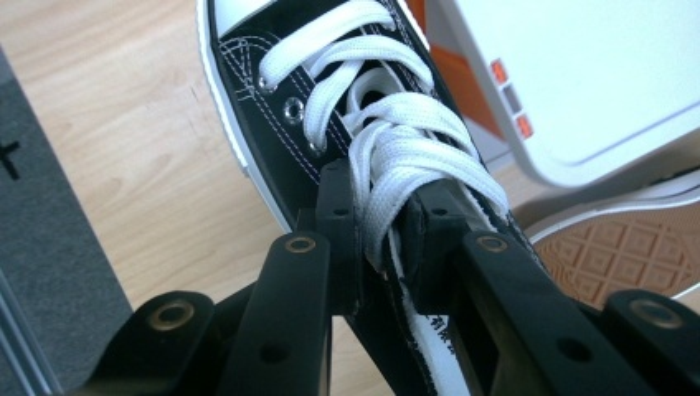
* **lens-to-spot at pixel (x=137, y=273) distance:** 32.0 centimetres
* **lens-to-spot at pixel (x=552, y=179) distance:** 16.1 centimetres
* **lens-to-spot at pixel (x=164, y=202) distance:** 32.0 centimetres
* **lens-to-spot at pixel (x=661, y=65) distance:** 16.1 centimetres
* **lens-to-spot at pixel (x=590, y=91) distance:** 16.1 centimetres
* **lens-to-spot at pixel (x=66, y=169) distance:** 31.6 centimetres
* **the spot at pixel (x=420, y=91) depth value:** 13.3 centimetres
* **est. distance the spot at pixel (x=164, y=202) to the spot at pixel (x=552, y=179):** 30.3 centimetres
